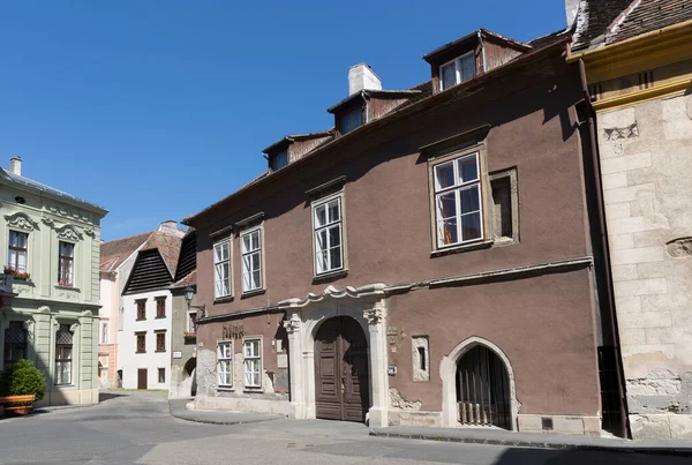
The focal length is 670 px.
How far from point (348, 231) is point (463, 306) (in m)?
4.20

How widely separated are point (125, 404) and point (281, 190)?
15.6 metres

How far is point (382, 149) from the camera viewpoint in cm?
1573

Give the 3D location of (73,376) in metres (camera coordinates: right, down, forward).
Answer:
(-11.90, 6.29, 29.36)

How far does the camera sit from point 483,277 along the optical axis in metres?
12.9

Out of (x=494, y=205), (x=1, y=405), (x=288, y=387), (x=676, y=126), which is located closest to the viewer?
(x=676, y=126)

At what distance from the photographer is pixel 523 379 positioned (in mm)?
12156

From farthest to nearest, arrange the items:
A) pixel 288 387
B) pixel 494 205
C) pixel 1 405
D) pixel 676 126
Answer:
1. pixel 1 405
2. pixel 288 387
3. pixel 494 205
4. pixel 676 126

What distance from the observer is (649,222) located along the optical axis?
36.3 feet

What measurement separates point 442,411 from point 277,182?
28.9ft

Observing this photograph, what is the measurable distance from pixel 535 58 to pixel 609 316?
15.5 ft

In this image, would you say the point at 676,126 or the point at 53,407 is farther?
the point at 53,407

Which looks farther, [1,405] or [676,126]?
[1,405]

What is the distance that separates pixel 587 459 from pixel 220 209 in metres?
15.9

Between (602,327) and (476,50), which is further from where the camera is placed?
(476,50)

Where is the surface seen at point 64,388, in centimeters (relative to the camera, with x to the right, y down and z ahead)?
(-1204, 665, 2873)

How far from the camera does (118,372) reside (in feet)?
161

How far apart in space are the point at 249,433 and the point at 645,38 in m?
11.3

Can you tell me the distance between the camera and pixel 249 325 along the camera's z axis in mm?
20531

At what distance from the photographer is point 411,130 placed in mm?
14875

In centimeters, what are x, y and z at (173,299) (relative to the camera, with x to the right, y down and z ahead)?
(-821, 318, 3203)

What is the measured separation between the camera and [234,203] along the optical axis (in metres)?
21.9

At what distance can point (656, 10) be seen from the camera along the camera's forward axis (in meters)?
12.1
